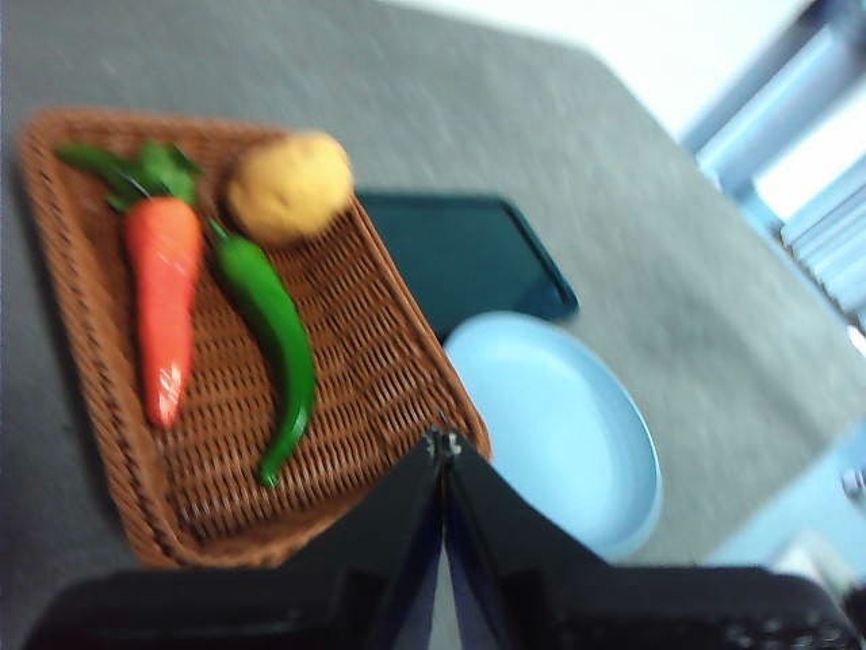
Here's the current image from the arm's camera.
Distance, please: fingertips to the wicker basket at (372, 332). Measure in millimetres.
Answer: 276
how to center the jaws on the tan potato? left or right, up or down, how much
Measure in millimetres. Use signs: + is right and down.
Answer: (-99, -19)
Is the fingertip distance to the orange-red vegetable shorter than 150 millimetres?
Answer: no
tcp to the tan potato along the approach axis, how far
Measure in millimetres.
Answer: 281
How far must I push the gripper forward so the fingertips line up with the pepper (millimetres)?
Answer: 223
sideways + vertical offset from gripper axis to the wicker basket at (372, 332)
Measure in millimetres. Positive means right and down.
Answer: (-46, 74)
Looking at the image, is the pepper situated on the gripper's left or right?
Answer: left
